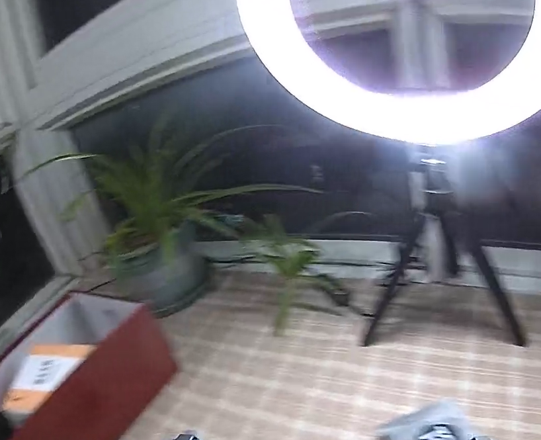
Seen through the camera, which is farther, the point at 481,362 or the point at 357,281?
the point at 357,281

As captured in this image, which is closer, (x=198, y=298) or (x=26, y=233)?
(x=198, y=298)

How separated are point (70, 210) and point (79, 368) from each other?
0.173m

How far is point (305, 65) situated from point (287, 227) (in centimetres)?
34.2

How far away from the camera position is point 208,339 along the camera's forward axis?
0.506m

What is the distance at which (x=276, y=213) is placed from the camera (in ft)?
2.073

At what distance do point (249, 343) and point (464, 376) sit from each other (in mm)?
253

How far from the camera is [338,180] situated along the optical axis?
55.7 cm

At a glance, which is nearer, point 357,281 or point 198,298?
point 357,281

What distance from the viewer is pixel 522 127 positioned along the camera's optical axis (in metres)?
0.409

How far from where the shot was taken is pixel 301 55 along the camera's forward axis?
0.325 m

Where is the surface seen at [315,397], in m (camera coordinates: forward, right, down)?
(0.367, 0.042, 0.171)

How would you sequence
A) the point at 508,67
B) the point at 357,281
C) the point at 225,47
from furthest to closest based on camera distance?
the point at 357,281
the point at 225,47
the point at 508,67

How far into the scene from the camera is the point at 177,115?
63.0cm

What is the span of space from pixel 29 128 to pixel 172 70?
0.389 m

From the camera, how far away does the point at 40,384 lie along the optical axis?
1.197 feet

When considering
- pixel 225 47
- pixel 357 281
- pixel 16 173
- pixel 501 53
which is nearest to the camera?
pixel 501 53

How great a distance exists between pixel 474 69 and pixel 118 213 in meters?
0.699

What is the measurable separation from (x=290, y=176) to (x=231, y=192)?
3.53 inches

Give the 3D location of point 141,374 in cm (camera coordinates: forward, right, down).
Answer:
(41.7, -14.8, 16.3)

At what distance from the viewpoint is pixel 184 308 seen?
593 mm

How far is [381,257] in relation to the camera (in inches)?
21.57

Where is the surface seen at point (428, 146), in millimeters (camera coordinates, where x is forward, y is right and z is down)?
(336, 133, -70)
